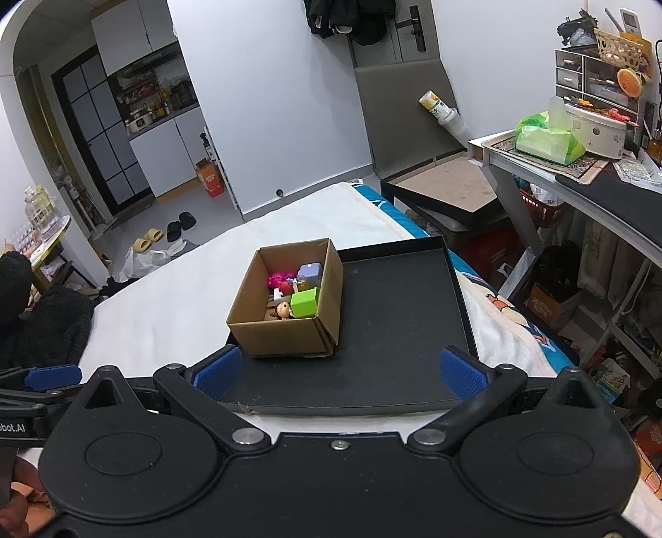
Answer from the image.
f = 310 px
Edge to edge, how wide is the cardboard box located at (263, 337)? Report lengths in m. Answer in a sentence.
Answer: Width-wise, the cardboard box located at (263, 337) comes in at 0.174 m.
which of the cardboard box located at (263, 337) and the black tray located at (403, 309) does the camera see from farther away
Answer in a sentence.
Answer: Of the cardboard box located at (263, 337) and the black tray located at (403, 309), the one farther from the camera is the black tray.
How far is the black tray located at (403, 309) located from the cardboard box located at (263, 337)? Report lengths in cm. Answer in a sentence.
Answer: The Euclidean distance from the black tray located at (403, 309) to the cardboard box located at (263, 337) measures 23.3 cm.
